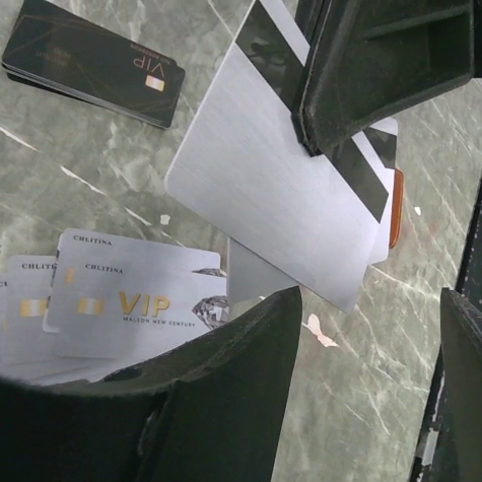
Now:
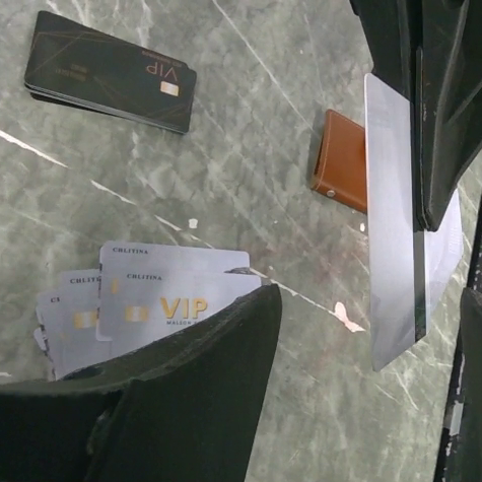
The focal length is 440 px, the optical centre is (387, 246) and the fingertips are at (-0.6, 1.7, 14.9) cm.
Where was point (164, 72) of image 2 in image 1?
[151, 67]
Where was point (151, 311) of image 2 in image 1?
[107, 304]
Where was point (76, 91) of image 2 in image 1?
[55, 76]
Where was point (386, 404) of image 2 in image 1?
[355, 426]
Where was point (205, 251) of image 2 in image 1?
[174, 248]
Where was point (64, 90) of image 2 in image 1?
[42, 73]
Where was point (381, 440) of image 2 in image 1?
[346, 465]
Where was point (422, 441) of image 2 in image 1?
[391, 469]
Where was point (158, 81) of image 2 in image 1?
[144, 75]
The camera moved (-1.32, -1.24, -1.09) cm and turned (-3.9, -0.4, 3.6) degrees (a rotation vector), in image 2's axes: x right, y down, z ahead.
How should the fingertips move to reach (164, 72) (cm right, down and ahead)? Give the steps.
Match in image 1: (151, 67)
Lens distortion: small
Without the rotation = (151, 67) rotated by (3.9, 0.4, -3.6) degrees = (136, 48)
Shift in x = 136 - 164 = -28 px
Pixels from centre = 136 - 387 = -251 px
Depth = (focal length * move right - pixels from centre * move ahead) / shift = (440 * (-1.32) - (-251) * (-1.09)) / (-28) = (-580.8 - 273.59) / (-28) = -854.39 / (-28) = 30.5 cm
Right of the camera: about -15.6 cm
Down from the camera: about -12.2 cm
Offset = (right, down, depth) - fingertips = (-15.6, -12.2, 30.5) - (-0.6, 1.7, 14.9) = (-15.0, -13.9, 15.6) cm
If I closed now, would that point be between the fingertips? no
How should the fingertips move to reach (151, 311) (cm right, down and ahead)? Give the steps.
Match in image 1: (107, 304)
Lens distortion: small
Without the rotation = (107, 304) rotated by (3.9, 0.4, -3.6) degrees = (117, 291)
Shift in x = 117 - 151 = -34 px
Pixels from centre = 117 - 387 = -270 px
Depth = (focal length * move right - pixels from centre * move ahead) / shift = (440 * (-1.32) - (-270) * (-1.09)) / (-34) = (-580.8 - 294.3) / (-34) = -875.1 / (-34) = 25.7 cm
Right of the camera = (x - centre x) * depth / focal length = (151 - 387) * 25.7 / 440 = -13.8 cm
Down from the camera = (y - centre y) * depth / focal length = (311 - 246) * 25.7 / 440 = 3.8 cm
Offset = (right, down, depth) - fingertips = (-13.8, 3.8, 25.7) - (-0.6, 1.7, 14.9) = (-13.2, 2.1, 10.8) cm
If I closed now, would that point be between the fingertips? no
